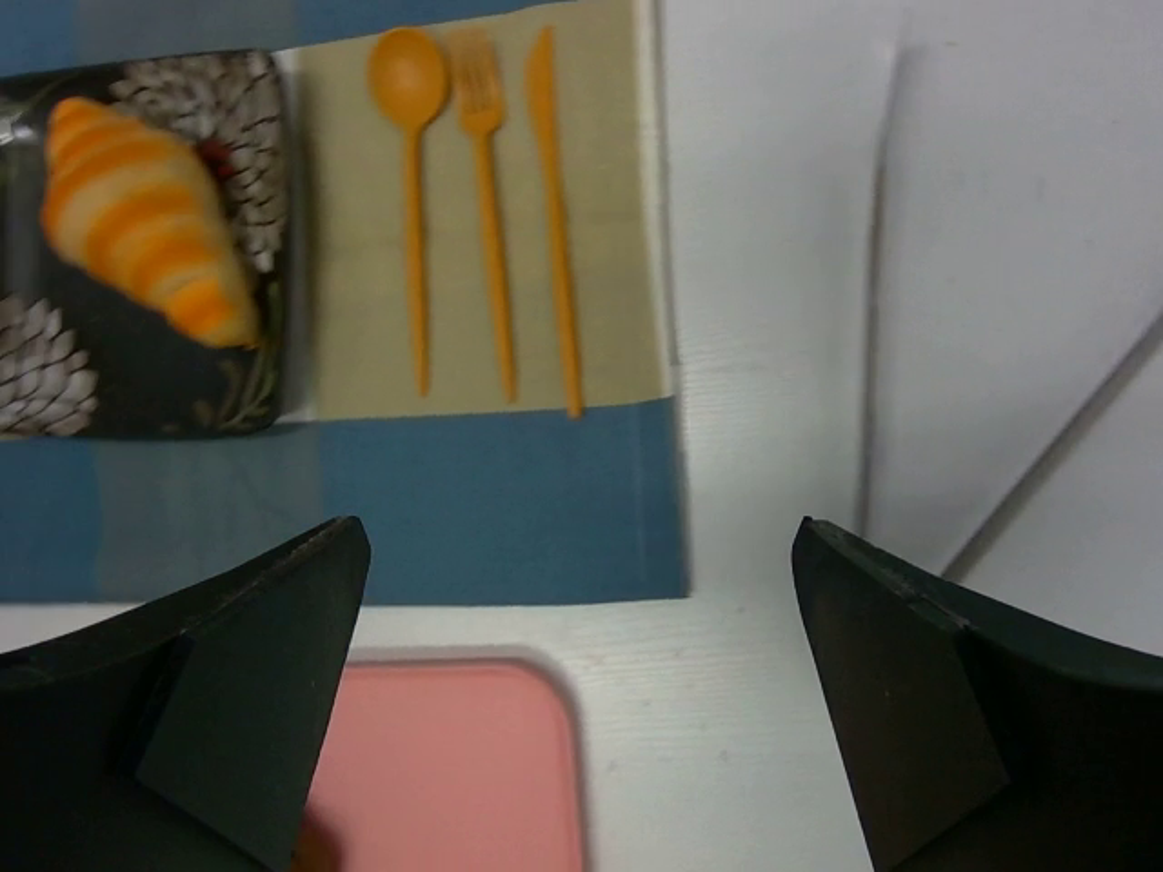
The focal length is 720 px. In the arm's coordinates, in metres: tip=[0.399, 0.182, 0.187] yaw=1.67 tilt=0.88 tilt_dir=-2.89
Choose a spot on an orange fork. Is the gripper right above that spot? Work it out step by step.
Orange fork: pixel (469, 46)
Going straight down, the gripper lands at: (657, 481)
Gap right in the image ≈ -0.088 m
Gap up in the image ≈ 0.213 m
Image right, in the arm's axes = (cos(yaw), sin(yaw)) = (cos(1.67), sin(1.67)) = (-0.099, 0.995)
Image up, in the arm's axes = (-sin(yaw), cos(yaw)) = (-0.995, -0.099)
Move = gap right × image right + gap up × image up = -0.088 × (-0.099, 0.995) + 0.213 × (-0.995, -0.099) = (-0.203, -0.109) m
Target = tip + move = (0.399, 0.182) + (-0.203, -0.109) = (0.196, 0.073) m
Distance to move = √((-0.203)² + (-0.109)²) = 0.230 m
Lined up (within 0.02 m)? 0.230 ≥ 0.02, so no
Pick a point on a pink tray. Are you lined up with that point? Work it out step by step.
Pink tray: pixel (446, 772)
Going straight down, the gripper lands at: (657, 481)
Gap right in the image ≈ -0.105 m
Gap up in the image ≈ -0.143 m
Image right, in the arm's axes = (cos(yaw), sin(yaw)) = (cos(1.67), sin(1.67)) = (-0.099, 0.995)
Image up, in the arm's axes = (-sin(yaw), cos(yaw)) = (-0.995, -0.099)
Move = gap right × image right + gap up × image up = -0.105 × (-0.099, 0.995) + (-0.143) × (-0.995, -0.099) = (0.153, -0.090) m
Target = tip + move = (0.399, 0.182) + (0.153, -0.090) = (0.552, 0.092) m
Distance to move = √(0.153² + (-0.090)²) = 0.178 m
Lined up (within 0.02 m)? 0.178 ≥ 0.02, so no
